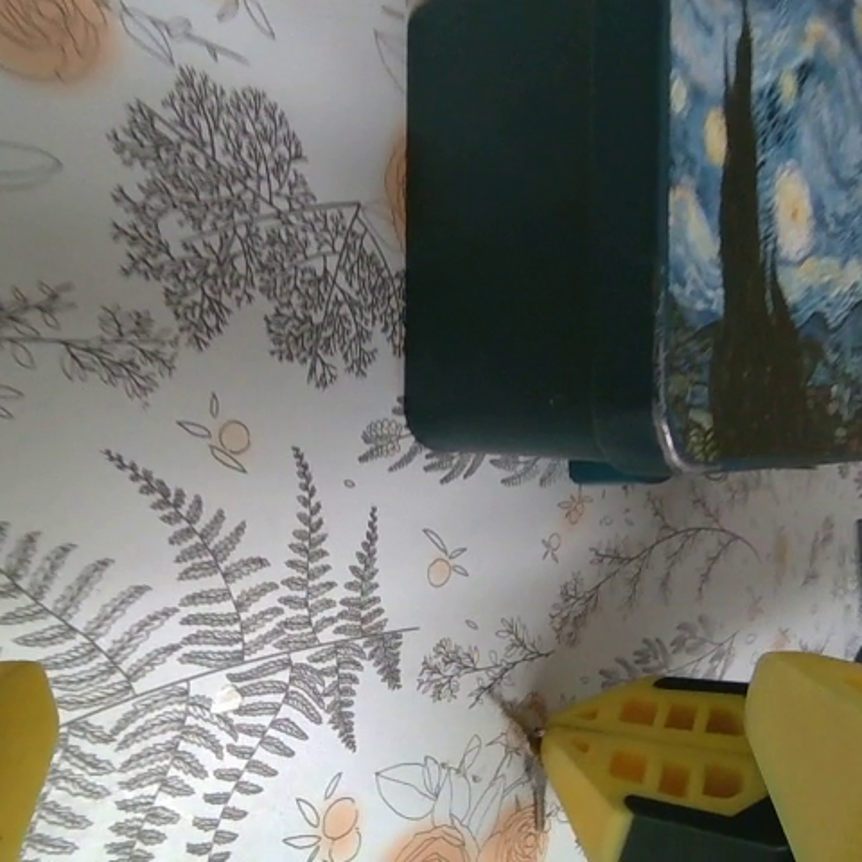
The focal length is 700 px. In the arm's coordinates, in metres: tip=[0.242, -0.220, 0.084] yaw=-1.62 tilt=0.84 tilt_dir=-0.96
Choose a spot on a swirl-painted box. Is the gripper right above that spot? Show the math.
Swirl-painted box: pixel (665, 193)
Where the gripper would land: (177, 605)
Offset right in the image ~ 0.060 m
Offset up in the image ~ 0.078 m
Image right, in the arm's axes = (cos(yaw), sin(yaw)) = (cos(-1.62), sin(-1.62)) = (-0.049, -0.999)
Image up, in the arm's axes = (-sin(yaw), cos(yaw)) = (0.999, -0.049)
Move = offset right * image right + offset up * image up = 0.060 * (-0.049, -0.999) + 0.078 * (0.999, -0.049) = (0.075, -0.064) m
Target = tip + move = (0.242, -0.220) + (0.075, -0.064) = (0.317, -0.284) m
Length of the move = sqrt(0.075**2 + (-0.064)**2) = 0.099 m
Lined up (within 0.02 m)? 0.099 >= 0.02, so no
